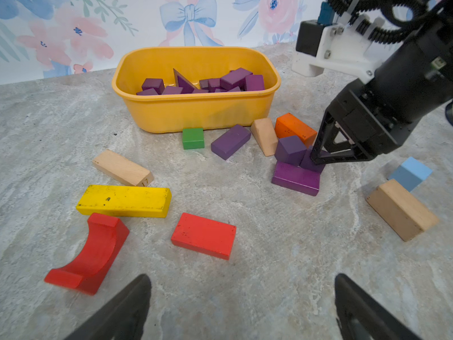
<question>What planar move lines the claw up with the green cube at (193, 138), no forward motion?</question>
<answer>7.6 cm left and 0.1 cm up.</answer>
<question>You're trying to reach the light blue cube at (410, 173). Move left or right?</question>
<answer>Right.</answer>
<question>How should I move, left or right, to get my gripper in line with the loose purple bar?</question>
<answer>Left.</answer>
<question>What's the along-axis gap between the gripper tips and the yellow storage bin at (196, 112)?</question>
<answer>22.6 cm.</answer>
<question>For a straight-on approach to the yellow storage bin, what lateral and vertical repositioning does the gripper need first?</question>
<answer>6.9 cm left and 3.6 cm up.</answer>
<question>In the left-right direction, how far is the tan block from the fingers?</question>
<answer>18.4 cm right.</answer>
<question>Along the gripper's forward direction, how far do the fingertips have left to the green cube at (193, 138)?</question>
<answer>21.7 cm.</answer>
